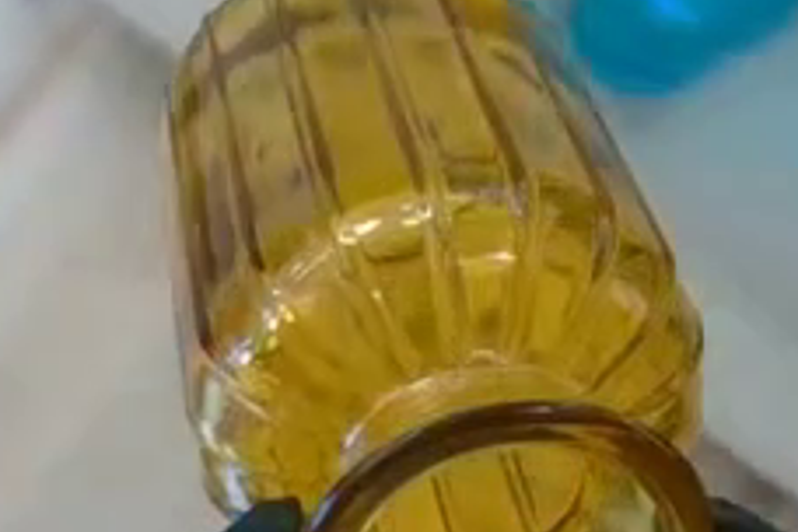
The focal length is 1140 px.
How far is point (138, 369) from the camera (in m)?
0.42
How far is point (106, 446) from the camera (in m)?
0.41
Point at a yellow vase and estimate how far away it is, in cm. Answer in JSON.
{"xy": [439, 320], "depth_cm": 10.5}
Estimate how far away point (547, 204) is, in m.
0.11
